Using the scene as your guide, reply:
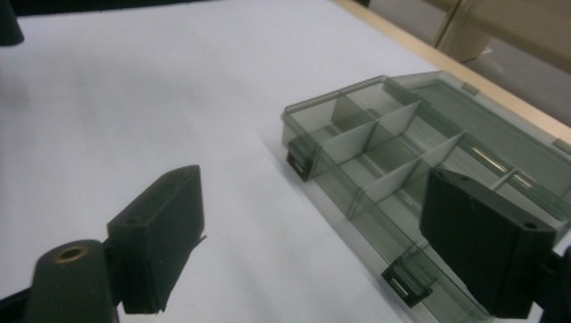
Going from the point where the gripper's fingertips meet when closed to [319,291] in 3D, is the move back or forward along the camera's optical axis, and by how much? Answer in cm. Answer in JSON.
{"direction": "forward", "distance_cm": 7.9}

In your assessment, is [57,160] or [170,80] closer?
[57,160]

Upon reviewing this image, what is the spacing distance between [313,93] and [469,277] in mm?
291

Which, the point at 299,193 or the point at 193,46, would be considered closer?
the point at 299,193

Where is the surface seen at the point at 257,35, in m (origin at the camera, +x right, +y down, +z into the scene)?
(-0.039, -0.181, 0.420)

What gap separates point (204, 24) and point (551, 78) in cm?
250.6

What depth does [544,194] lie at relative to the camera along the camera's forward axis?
221 millimetres

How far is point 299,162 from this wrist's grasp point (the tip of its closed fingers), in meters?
0.124

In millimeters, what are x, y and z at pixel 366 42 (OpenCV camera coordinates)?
(125, -182, 446)

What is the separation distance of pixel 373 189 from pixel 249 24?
0.341 meters

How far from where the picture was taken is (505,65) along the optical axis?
2042mm

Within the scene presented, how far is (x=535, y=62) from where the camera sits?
211.9 cm

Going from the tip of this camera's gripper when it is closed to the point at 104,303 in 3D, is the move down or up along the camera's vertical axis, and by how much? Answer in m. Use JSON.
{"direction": "down", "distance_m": 0.017}

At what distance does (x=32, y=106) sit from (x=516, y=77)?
249.3 cm

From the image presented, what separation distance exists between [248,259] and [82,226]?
0.385ft

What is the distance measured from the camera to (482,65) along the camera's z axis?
201.2cm

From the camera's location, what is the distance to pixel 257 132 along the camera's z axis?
0.285m

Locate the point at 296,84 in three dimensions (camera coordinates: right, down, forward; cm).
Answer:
(1.4, -9.2, 34.9)

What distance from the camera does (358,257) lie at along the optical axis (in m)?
0.210

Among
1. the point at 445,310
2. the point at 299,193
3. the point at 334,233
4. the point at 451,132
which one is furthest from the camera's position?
the point at 451,132

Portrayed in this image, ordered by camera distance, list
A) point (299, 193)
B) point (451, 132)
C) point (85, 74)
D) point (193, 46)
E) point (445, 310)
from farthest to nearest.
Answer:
point (193, 46) > point (85, 74) > point (451, 132) > point (299, 193) > point (445, 310)

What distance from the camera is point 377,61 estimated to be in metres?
0.411

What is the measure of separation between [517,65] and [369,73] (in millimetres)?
2343

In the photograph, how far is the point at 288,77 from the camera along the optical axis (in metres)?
0.357

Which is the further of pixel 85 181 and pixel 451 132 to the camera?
pixel 451 132

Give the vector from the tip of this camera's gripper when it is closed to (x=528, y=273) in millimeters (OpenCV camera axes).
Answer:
(41, 17, -53)

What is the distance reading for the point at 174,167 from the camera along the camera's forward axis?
24.6cm
